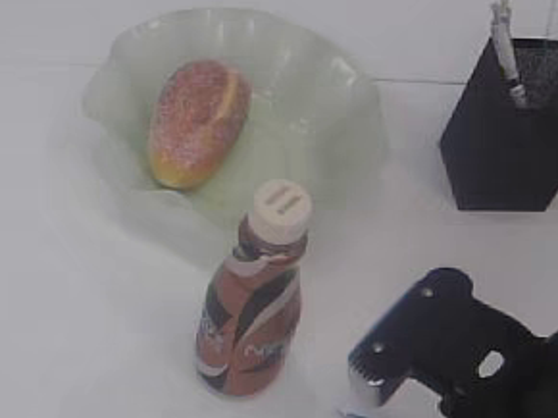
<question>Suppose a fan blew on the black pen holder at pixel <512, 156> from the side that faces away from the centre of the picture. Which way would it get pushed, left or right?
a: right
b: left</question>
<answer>b</answer>
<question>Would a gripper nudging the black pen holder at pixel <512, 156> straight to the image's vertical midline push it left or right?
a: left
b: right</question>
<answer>a</answer>
